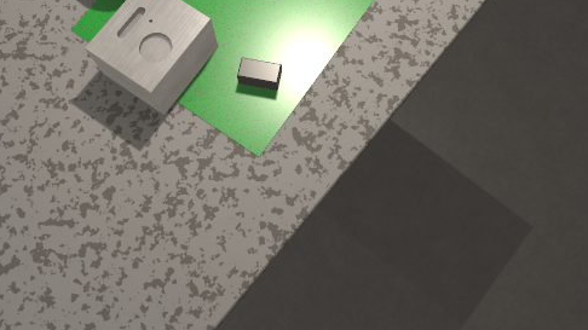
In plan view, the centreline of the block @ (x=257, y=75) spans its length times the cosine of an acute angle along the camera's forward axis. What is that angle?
80°
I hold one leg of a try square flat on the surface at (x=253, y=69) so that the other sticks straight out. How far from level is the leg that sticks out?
90°
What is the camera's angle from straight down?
14°
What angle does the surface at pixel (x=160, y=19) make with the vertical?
90°
